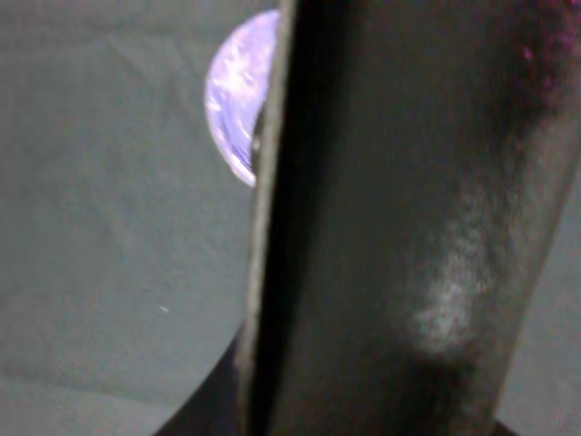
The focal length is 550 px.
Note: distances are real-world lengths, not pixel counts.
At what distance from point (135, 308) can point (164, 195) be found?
66mm

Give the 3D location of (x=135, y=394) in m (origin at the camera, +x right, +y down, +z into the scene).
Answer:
(-0.087, 0.102, 0.316)

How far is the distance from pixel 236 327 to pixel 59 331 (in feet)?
0.327

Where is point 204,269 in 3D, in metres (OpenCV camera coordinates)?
(-0.047, 0.030, 0.308)

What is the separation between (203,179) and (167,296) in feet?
0.226

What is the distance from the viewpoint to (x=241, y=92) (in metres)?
0.282

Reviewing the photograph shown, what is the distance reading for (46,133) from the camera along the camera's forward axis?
0.303 meters

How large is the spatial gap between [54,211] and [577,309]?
0.954 ft

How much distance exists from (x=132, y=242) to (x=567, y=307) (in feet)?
0.791

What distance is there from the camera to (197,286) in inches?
12.15

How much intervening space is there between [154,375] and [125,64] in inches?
6.78

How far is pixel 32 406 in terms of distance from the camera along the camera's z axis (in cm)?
31.8

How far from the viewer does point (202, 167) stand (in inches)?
11.88

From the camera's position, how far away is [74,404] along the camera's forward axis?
12.49 inches

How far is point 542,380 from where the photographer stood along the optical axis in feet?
1.009

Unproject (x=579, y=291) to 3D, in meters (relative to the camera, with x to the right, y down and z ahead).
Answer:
(0.157, 0.041, 0.302)

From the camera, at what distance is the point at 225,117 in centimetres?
28.7

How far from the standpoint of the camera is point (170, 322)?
0.311 meters
